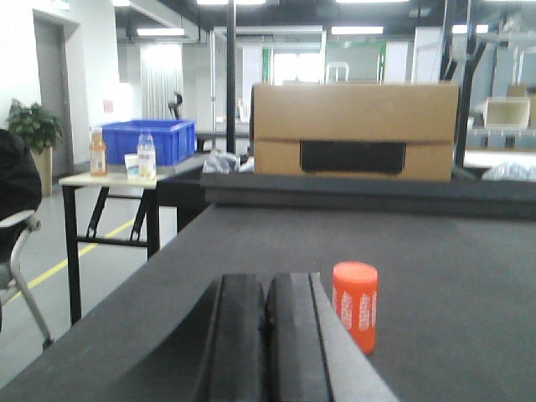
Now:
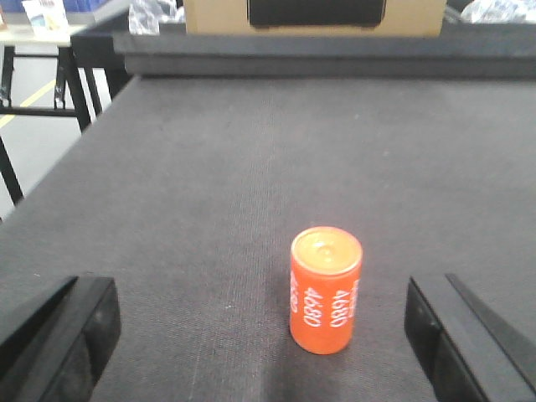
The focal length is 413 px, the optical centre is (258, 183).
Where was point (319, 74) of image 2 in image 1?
[354, 207]
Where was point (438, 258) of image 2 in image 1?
[443, 315]
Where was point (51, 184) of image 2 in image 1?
[157, 262]
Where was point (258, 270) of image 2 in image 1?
hidden
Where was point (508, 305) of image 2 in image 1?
[494, 342]
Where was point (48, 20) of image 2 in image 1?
[142, 169]
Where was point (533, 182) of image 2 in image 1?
[524, 279]
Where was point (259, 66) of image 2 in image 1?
[306, 200]
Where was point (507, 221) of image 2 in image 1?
[499, 299]
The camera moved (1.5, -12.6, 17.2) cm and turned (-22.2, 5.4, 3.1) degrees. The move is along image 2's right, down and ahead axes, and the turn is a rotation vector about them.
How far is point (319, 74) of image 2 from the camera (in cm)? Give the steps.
Match in image 1: (354, 207)
Lens distortion: small
Without the rotation = (354, 207) rotated by (22.2, -5.4, -3.1) degrees = (314, 38)
Shift in y = 38 - 74 = -36 px
Pixels from centre = 38 - 183 = -145 px
Depth = (focal length * move down - pixels from centre * move ahead) / shift = (413 * (-12.6) - (-145) * 17.2) / (-36) = (-5203.8 - (-2494)) / (-36) = -2709.8 / (-36) = 75.3 cm
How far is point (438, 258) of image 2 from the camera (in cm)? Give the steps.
Match in image 1: (443, 315)
Lens distortion: small
Without the rotation = (443, 315) rotated by (22.2, -5.4, -3.1) degrees = (394, 141)
Shift in y = 141 - 258 = -117 px
Pixels from centre = 141 - 183 = -42 px
Depth = (focal length * move down - pixels from centre * move ahead) / shift = (413 * (-12.6) - (-42) * 17.2) / (-117) = (-5203.8 - (-722.4)) / (-117) = -4481.4 / (-117) = 38.3 cm
